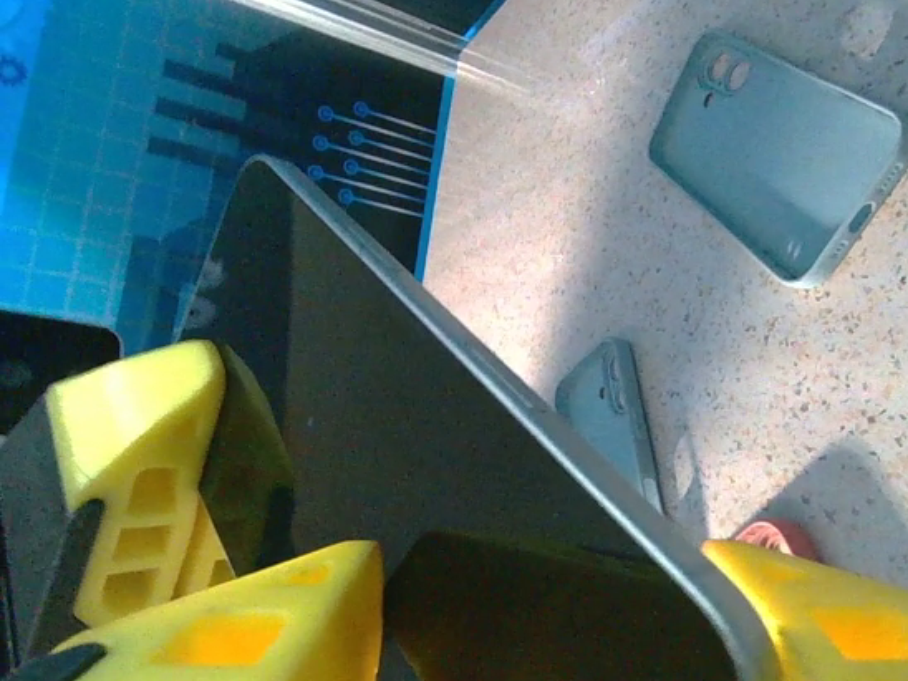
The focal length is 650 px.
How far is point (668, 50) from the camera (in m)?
0.380
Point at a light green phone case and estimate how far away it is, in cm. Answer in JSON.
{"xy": [779, 154], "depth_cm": 28.7}
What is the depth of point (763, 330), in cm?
27.9
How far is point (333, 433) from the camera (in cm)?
10.9
